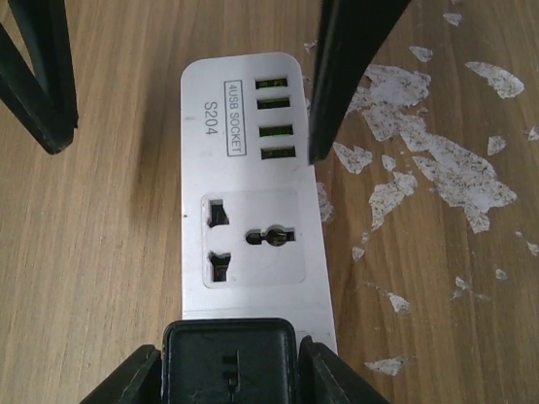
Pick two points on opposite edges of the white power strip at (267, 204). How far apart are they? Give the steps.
Real size ≈ 4.7 cm
Edges: (182, 213), (317, 200)
Apparent size = √((317 - 182)² + (213 - 200)²) = 136 px
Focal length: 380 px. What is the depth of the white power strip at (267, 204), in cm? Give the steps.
Depth = focal length · real size / apparent size = 380 · 4.7 / 136 = 13.1 cm
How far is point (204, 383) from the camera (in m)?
0.070
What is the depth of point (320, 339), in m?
0.118
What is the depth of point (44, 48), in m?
0.125
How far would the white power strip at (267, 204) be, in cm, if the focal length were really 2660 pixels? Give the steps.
Depth = focal length · real size / apparent size = 2660 · 4.7 / 136 = 91.9 cm
